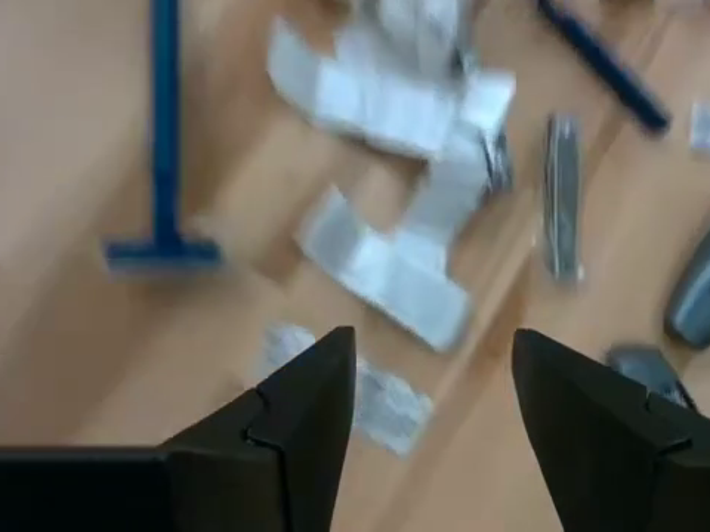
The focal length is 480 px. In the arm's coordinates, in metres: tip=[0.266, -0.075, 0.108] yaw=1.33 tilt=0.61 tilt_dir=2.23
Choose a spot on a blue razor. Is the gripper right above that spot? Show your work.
Blue razor: at (166, 133)
Going straight down, the gripper lands at: (319, 342)
Offset right in the image: about -0.062 m
Offset up in the image: about 0.081 m
Image right, in the arm's axes = (cos(yaw), sin(yaw)) = (cos(1.33), sin(1.33)) = (0.238, 0.971)
Image up, in the arm's axes = (-sin(yaw), cos(yaw)) = (-0.971, 0.238)
Move = offset right * image right + offset up * image up = -0.062 * (0.238, 0.971) + 0.081 * (-0.971, 0.238) = (-0.093, -0.041) m
New position = tip + move = (0.266, -0.075) + (-0.093, -0.041) = (0.173, -0.116) m
Distance to move = sqrt((-0.093)^2 + (-0.041)^2) = 0.102 m
Lined up (within 0.02 m)? 0.102 >= 0.02, so no
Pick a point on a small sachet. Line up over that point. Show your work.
Small sachet: at (385, 402)
Going straight down, the gripper lands at: (319, 342)
Offset right in the image: about 0.029 m
Offset up in the image: about -0.026 m
Image right, in the arm's axes = (cos(yaw), sin(yaw)) = (cos(1.33), sin(1.33)) = (0.238, 0.971)
Image up, in the arm's axes = (-sin(yaw), cos(yaw)) = (-0.971, 0.238)
Move = offset right * image right + offset up * image up = 0.029 * (0.238, 0.971) + (-0.026) * (-0.971, 0.238) = (0.032, 0.022) m
New position = tip + move = (0.266, -0.075) + (0.032, 0.022) = (0.298, -0.053) m
Distance to move = sqrt(0.032^2 + 0.022^2) = 0.039 m
Lined up before the move (within 0.02 m)? 0.039 >= 0.02, so no
